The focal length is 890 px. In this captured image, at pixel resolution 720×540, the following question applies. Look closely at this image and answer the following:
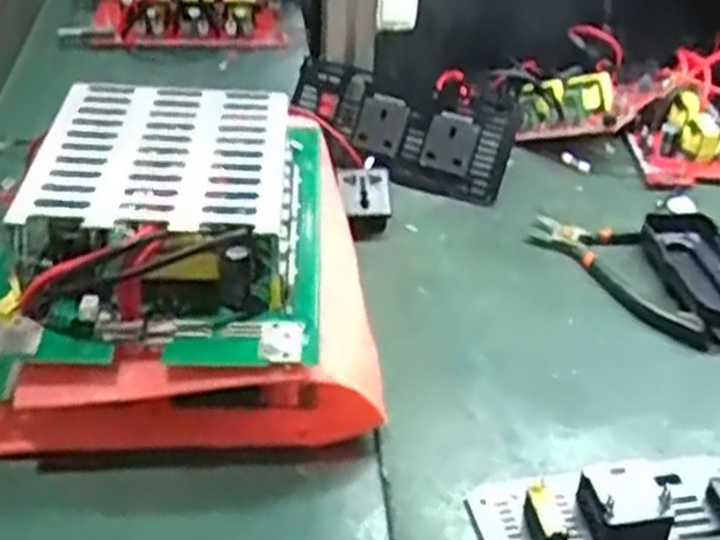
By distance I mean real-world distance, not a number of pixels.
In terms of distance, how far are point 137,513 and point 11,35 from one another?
62.0 cm

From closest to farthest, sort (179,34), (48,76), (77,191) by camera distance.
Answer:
(77,191) → (48,76) → (179,34)

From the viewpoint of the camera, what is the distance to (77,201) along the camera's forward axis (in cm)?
46.5

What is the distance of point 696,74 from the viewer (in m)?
0.759

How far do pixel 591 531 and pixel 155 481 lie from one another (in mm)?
219

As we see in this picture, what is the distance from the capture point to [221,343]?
0.465 metres

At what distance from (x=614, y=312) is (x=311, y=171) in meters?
0.222

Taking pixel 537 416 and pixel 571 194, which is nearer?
pixel 537 416

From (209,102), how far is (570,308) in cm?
27.1

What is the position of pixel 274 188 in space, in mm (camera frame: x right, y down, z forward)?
(-48, -46, 505)

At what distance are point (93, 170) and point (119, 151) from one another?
0.87 inches

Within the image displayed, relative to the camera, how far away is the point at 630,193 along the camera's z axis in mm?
709

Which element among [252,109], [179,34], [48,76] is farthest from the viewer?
[179,34]

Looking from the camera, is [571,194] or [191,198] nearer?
[191,198]

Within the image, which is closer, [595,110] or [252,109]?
[252,109]

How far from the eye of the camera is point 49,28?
0.892m

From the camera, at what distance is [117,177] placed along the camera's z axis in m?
0.486

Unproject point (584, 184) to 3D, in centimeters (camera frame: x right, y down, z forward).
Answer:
(18.2, -7.0, 72.1)

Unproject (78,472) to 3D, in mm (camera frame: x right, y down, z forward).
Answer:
(-145, 104, 459)

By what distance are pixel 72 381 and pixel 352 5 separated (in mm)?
389

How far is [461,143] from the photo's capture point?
690 mm

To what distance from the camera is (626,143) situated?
0.757 meters

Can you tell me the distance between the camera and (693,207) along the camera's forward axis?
678 millimetres
